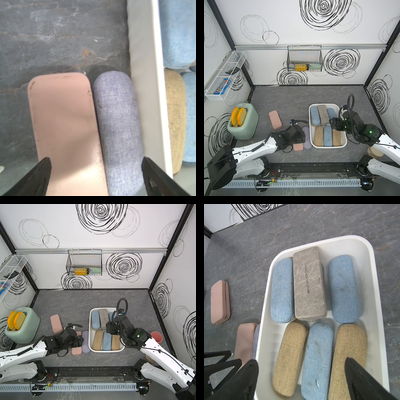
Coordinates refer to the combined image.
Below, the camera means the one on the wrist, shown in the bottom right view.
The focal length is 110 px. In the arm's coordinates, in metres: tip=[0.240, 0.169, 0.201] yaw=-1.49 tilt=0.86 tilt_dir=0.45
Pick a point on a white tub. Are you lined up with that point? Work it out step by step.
White tub: pixel (375, 306)
Spot straight below the gripper: (329, 351)
Error right in the image ≈ 0.088 m
Error up in the image ≈ 0.072 m
Image right, in the arm's axes = (cos(yaw), sin(yaw)) = (cos(-1.49), sin(-1.49)) = (0.081, -0.997)
Image up, in the arm's axes = (-sin(yaw), cos(yaw)) = (0.997, 0.081)
Move = error right × image right + error up × image up = 0.088 × (0.081, -0.997) + 0.072 × (0.997, 0.081) = (0.079, -0.082) m
Goal = tip + move = (0.240, 0.169) + (0.079, -0.082) = (0.319, 0.087) m
Length of the move = √(0.079² + (-0.082)²) = 0.114 m
Lined up (within 0.02 m)? 0.114 ≥ 0.02, so no
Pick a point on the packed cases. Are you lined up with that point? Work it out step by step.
Packed cases: pixel (310, 283)
Spot straight below the gripper: (329, 351)
Error right in the image ≈ -0.027 m
Error up in the image ≈ 0.131 m
Image right, in the arm's axes = (cos(yaw), sin(yaw)) = (cos(-1.49), sin(-1.49)) = (0.081, -0.997)
Image up, in the arm's axes = (-sin(yaw), cos(yaw)) = (0.997, 0.081)
Move = error right × image right + error up × image up = -0.027 × (0.081, -0.997) + 0.131 × (0.997, 0.081) = (0.128, 0.038) m
Goal = tip + move = (0.240, 0.169) + (0.128, 0.038) = (0.368, 0.207) m
Length of the move = √(0.128² + 0.038²) = 0.134 m
Lined up (within 0.02 m)? 0.134 ≥ 0.02, so no
